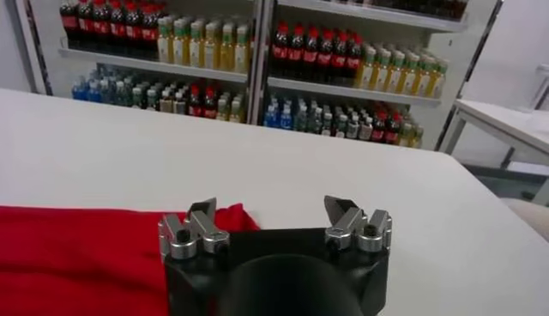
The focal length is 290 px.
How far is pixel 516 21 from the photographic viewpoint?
1.780 metres

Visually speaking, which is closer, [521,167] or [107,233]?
[107,233]

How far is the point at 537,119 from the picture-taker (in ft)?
3.619

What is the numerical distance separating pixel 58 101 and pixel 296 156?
538 mm

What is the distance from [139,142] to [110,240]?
25.1 cm

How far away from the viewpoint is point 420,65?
4.491ft

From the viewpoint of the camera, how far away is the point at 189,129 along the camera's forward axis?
1.946 feet

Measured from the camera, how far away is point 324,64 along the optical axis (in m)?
1.370

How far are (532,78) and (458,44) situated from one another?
0.335m

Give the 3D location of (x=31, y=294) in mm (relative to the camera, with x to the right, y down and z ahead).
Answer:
(-219, 118, 251)

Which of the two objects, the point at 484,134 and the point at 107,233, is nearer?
the point at 107,233

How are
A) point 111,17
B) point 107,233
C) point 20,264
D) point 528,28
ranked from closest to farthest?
point 20,264
point 107,233
point 111,17
point 528,28

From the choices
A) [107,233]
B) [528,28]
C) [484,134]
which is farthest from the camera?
[484,134]

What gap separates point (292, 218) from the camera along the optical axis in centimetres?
39.5

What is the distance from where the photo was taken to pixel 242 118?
4.902ft

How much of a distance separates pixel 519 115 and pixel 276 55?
1.052 metres

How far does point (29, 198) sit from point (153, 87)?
124.0 centimetres

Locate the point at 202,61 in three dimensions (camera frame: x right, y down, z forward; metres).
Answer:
(-0.359, -0.479, 1.361)

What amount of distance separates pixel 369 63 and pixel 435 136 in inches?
22.52

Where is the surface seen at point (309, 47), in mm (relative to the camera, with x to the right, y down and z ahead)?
(149, -535, 1338)

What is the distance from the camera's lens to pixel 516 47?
6.087 feet

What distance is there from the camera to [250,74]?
1.298 metres

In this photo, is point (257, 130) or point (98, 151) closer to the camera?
point (98, 151)
